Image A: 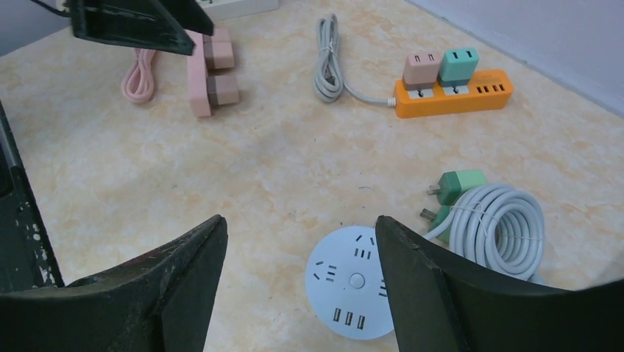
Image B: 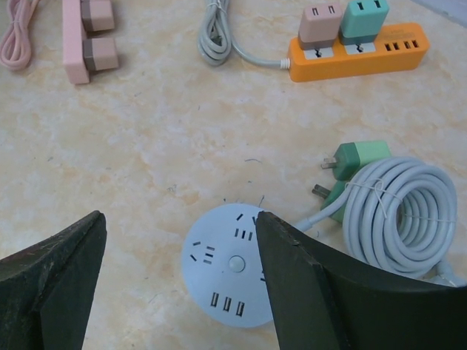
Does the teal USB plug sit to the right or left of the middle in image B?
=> right
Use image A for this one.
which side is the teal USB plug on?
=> right
